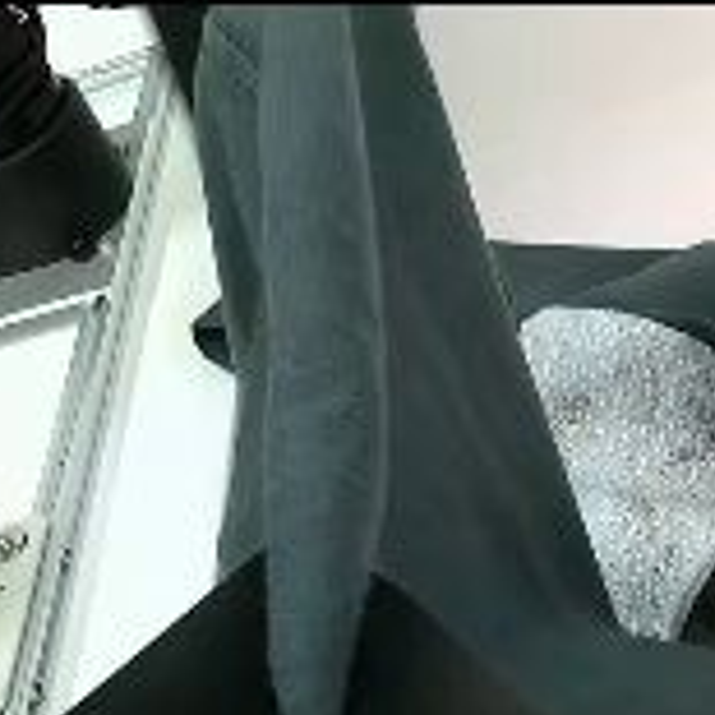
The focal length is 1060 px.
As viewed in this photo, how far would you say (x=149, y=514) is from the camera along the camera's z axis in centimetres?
51.2

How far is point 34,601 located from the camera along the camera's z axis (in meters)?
0.478

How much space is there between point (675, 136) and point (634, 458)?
11.56 inches

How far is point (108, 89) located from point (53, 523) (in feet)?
1.585

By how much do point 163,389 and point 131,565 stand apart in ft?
0.396

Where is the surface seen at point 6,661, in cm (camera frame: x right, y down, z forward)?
(-15.5, 13.5, 45.2)

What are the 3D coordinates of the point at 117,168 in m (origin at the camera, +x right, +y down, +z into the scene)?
(-0.159, -0.125, 0.708)

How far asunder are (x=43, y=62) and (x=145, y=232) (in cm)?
12.0

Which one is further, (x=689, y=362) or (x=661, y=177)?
(x=661, y=177)

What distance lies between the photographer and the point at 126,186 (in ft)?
2.336

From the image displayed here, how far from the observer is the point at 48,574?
0.489m

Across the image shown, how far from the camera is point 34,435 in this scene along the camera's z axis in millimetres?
581

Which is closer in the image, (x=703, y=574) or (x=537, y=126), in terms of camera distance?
(x=703, y=574)

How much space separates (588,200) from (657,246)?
0.056m

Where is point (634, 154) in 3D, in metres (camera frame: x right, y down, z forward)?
(0.146, -0.106, 0.579)

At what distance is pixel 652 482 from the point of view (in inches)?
13.05

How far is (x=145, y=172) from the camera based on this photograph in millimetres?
740

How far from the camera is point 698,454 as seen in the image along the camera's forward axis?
33.7cm

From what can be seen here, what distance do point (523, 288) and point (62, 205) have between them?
305 millimetres

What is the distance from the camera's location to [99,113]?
85.9 centimetres

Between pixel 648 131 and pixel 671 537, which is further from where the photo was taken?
pixel 648 131
